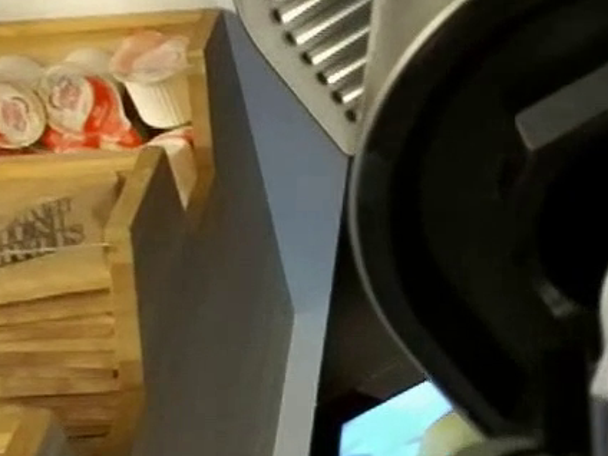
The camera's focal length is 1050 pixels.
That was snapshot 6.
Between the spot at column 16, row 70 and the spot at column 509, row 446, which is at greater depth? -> spot at column 16, row 70
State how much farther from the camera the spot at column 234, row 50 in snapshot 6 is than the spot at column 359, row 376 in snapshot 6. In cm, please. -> 15.9
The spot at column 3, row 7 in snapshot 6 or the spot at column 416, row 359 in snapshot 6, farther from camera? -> spot at column 3, row 7 in snapshot 6
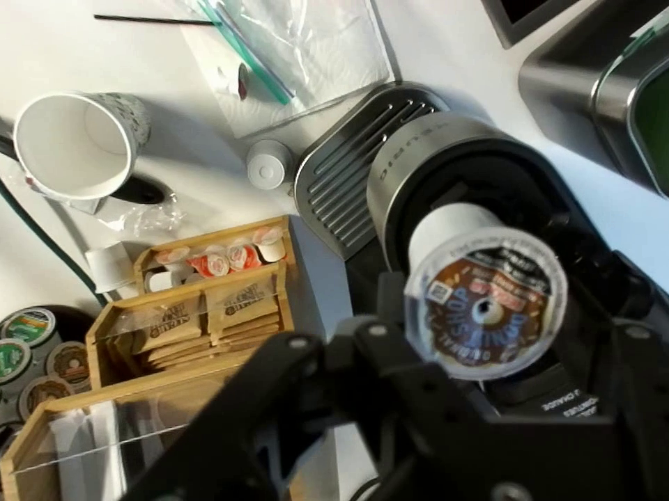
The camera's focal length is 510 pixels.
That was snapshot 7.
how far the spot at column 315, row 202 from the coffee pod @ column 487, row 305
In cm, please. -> 41.9
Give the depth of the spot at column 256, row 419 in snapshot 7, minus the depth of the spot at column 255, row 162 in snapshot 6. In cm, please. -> -43.8
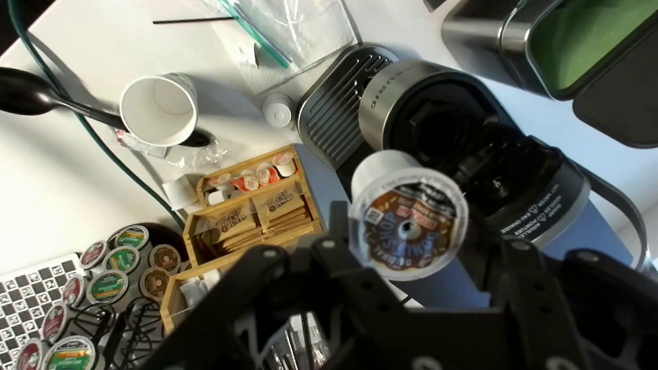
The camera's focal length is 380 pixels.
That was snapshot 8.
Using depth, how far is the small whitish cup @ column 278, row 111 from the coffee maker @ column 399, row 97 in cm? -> 27.3
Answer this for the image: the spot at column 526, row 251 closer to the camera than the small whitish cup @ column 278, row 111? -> Yes.
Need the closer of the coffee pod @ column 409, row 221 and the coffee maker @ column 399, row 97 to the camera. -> coffee pod
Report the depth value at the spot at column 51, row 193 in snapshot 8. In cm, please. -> 60.2
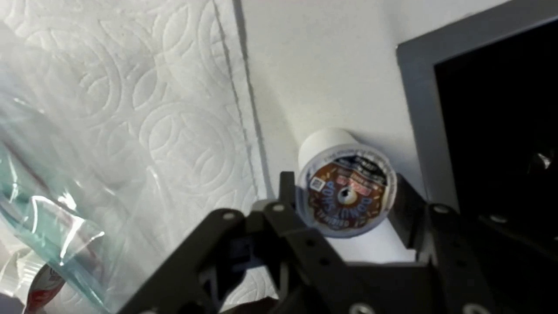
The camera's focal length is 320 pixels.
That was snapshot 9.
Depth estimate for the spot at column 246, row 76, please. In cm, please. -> 17.5
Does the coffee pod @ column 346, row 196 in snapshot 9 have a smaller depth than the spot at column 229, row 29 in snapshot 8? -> Yes.
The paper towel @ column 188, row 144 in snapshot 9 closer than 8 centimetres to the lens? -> No.
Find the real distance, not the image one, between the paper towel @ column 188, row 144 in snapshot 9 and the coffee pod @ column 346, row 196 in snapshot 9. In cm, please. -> 9.8
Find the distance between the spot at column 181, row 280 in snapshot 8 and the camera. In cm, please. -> 39.7
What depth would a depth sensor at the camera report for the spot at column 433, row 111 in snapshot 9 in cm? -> 18.5
